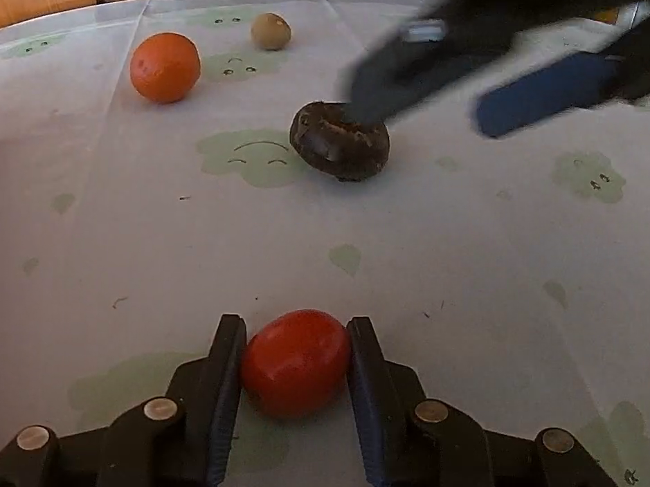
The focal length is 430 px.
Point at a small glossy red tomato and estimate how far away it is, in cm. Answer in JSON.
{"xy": [294, 364], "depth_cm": 9.8}
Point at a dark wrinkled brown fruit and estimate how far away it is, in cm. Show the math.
Pixel: (351, 152)
Endpoints: (294, 118), (385, 164)
Apparent size = sqrt((385 - 294)^2 + (164 - 118)^2) = 102 px
Physical size: about 4.1 cm
Distance = focal length * physical size / apparent size = 430 * 4.1 / 102 = 17.3 cm
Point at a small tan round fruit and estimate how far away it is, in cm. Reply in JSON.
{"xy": [271, 34], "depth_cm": 26.3}
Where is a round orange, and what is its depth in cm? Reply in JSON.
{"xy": [167, 61], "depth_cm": 20.2}
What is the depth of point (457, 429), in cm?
6.8
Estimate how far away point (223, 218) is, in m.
0.159
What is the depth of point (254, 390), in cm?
10.0
